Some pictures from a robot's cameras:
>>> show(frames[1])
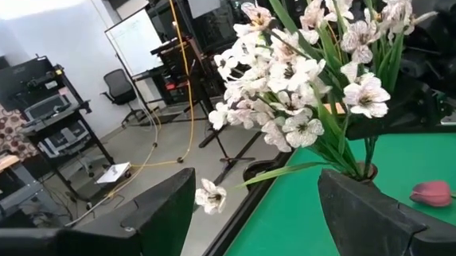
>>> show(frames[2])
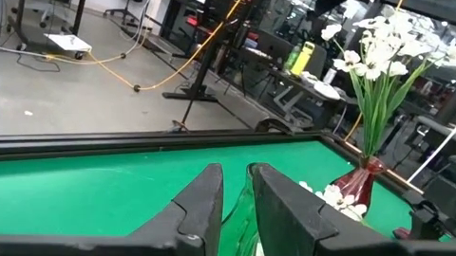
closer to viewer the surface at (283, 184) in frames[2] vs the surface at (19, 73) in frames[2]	the surface at (283, 184) in frames[2]
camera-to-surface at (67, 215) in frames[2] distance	0.3 m
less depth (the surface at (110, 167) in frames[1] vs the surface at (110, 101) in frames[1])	the surface at (110, 167) in frames[1]
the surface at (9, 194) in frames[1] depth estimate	2.1 m
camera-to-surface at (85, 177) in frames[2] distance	0.3 m
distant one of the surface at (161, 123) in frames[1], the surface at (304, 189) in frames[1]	the surface at (161, 123) in frames[1]
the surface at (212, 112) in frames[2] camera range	3.0 m
